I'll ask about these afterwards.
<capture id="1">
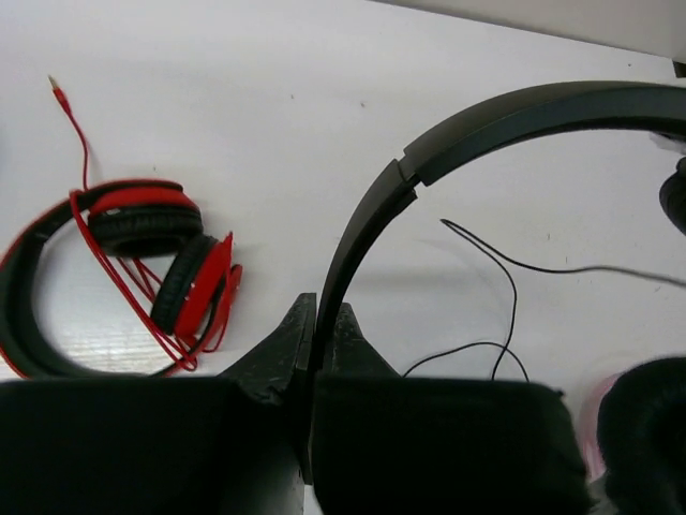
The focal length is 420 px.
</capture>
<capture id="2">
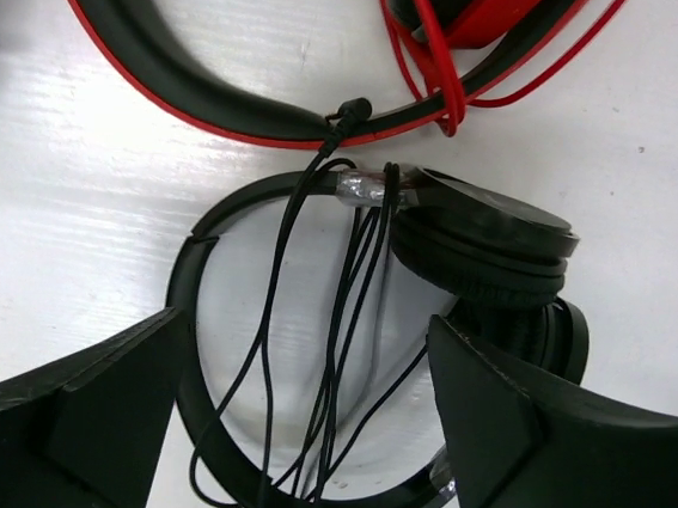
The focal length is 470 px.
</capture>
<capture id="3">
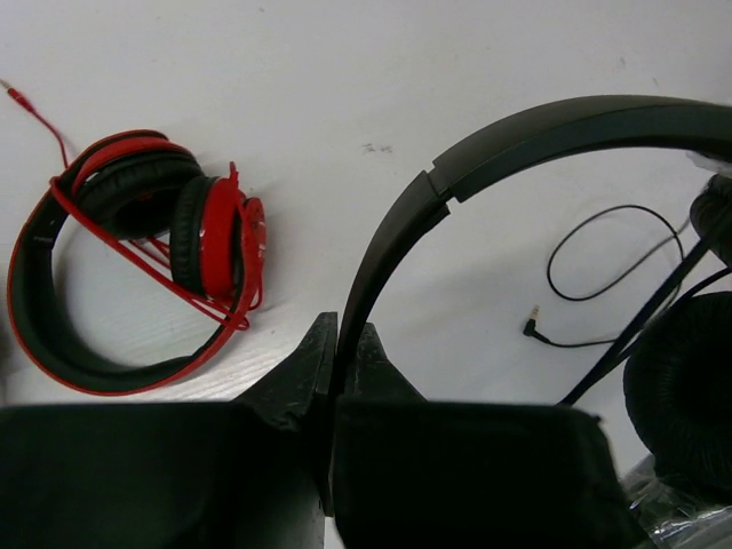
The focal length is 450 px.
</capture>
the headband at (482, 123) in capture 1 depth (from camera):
8.6 cm
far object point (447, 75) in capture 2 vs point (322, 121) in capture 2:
Point (322, 121) in capture 2
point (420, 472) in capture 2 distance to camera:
20.0 cm
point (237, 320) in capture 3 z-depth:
31.1 cm
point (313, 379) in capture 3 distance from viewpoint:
9.1 cm
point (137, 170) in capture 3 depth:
28.8 cm
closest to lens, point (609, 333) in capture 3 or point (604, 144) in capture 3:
Point (604, 144) in capture 3
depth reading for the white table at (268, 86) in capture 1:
45.5 cm
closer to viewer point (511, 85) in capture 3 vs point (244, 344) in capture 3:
Point (244, 344) in capture 3
